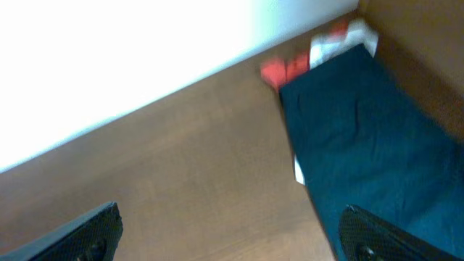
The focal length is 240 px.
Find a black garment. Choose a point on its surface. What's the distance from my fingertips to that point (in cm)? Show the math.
Where the fingertips would meet: at (229, 216), depth ≈ 9.5 cm
Black garment: at (380, 159), depth ≈ 43.6 cm
Forward = object depth - fingertip depth = 43.6 - 9.5 = 34.1 cm
Right of the fingertips ≈ 28.2 cm
Down from the fingertips ≈ 2.2 cm
Total distance = √(forward² + right² + down²) = √(34.1² + 28.2² + 2.2²) = 44.3 cm
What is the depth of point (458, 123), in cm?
44.6
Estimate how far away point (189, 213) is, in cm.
46.9
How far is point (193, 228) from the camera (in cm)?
45.6
